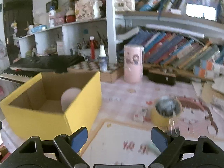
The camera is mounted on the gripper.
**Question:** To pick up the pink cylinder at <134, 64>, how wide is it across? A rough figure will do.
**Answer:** 8 cm

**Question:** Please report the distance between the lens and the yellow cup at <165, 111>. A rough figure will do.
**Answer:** 33 cm

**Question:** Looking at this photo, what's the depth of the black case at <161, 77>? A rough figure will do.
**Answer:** 56 cm

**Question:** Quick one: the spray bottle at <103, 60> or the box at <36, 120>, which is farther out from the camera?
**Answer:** the spray bottle

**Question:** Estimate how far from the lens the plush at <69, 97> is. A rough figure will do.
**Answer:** 36 cm

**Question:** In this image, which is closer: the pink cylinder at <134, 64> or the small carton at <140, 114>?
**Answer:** the small carton

